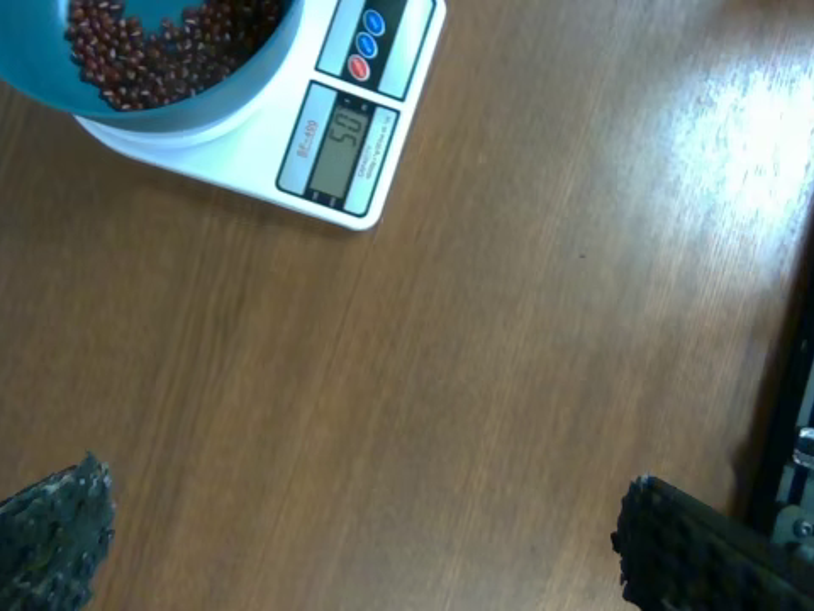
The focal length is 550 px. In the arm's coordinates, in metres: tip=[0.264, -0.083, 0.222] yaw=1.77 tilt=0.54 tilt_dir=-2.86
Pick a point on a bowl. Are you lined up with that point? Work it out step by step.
Bowl: at (12, 28)
Spot straight below the gripper: (392, 394)
Error right in the image ~ -0.189 m
Error up in the image ~ 0.184 m
Image right, in the arm's axes = (cos(yaw), sin(yaw)) = (cos(1.77), sin(1.77)) = (-0.198, 0.980)
Image up, in the arm's axes = (-sin(yaw), cos(yaw)) = (-0.980, -0.198)
Move = error right * image right + error up * image up = -0.189 * (-0.198, 0.980) + 0.184 * (-0.980, -0.198) = (-0.143, -0.222) m
Goal = tip + move = (0.264, -0.083) + (-0.143, -0.222) = (0.121, -0.305) m
Distance to move = sqrt((-0.143)**2 + (-0.222)**2) = 0.264 m
Lined up (within 0.02 m)? 0.264 >= 0.02, so no
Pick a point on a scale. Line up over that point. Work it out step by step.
Scale: at (302, 150)
Spot straight below the gripper: (392, 394)
Error right in the image ~ -0.053 m
Error up in the image ~ 0.141 m
Image right, in the arm's axes = (cos(yaw), sin(yaw)) = (cos(1.77), sin(1.77)) = (-0.198, 0.980)
Image up, in the arm's axes = (-sin(yaw), cos(yaw)) = (-0.980, -0.198)
Move = error right * image right + error up * image up = -0.053 * (-0.198, 0.980) + 0.141 * (-0.980, -0.198) = (-0.128, -0.080) m
Goal = tip + move = (0.264, -0.083) + (-0.128, -0.080) = (0.136, -0.163) m
Distance to move = sqrt((-0.128)**2 + (-0.080)**2) = 0.151 m
Lined up before the move (within 0.02 m)? 0.151 >= 0.02, so no
